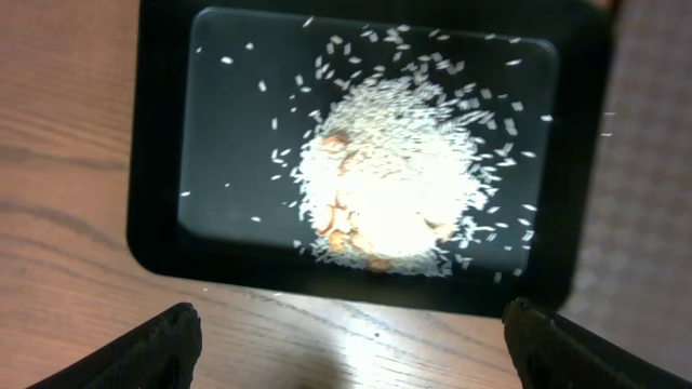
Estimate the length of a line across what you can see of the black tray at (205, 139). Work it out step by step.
Actual size ~ 27.6 cm
Opposite edges: (134, 134), (590, 162)
Size in pixels = sqrt((590 - 134)**2 + (162 - 134)**2) = 457 px
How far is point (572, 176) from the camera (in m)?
0.217
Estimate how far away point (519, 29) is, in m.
0.225
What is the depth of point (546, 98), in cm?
23.3
